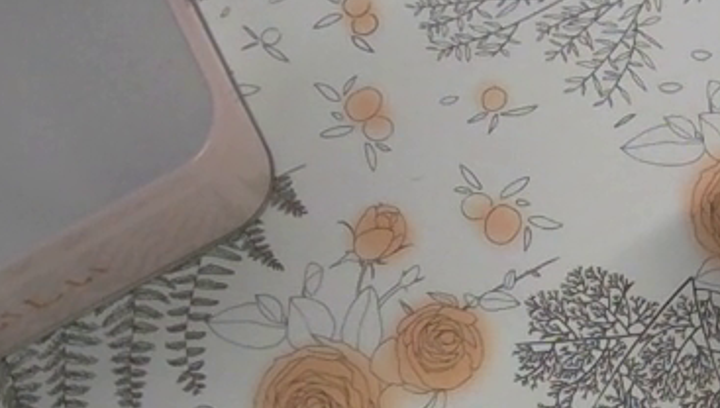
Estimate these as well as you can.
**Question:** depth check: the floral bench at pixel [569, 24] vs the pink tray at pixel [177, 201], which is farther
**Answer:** The floral bench.

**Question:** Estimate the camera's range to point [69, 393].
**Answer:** 27.1 cm.

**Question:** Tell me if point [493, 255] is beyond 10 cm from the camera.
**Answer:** Yes.

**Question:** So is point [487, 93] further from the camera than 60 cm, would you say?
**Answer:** No.

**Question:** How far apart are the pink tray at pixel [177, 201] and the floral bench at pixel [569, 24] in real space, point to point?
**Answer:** 14.0 cm.

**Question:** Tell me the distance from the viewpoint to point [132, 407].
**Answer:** 26.7 cm.

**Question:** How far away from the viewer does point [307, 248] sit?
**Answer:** 27.2 cm.

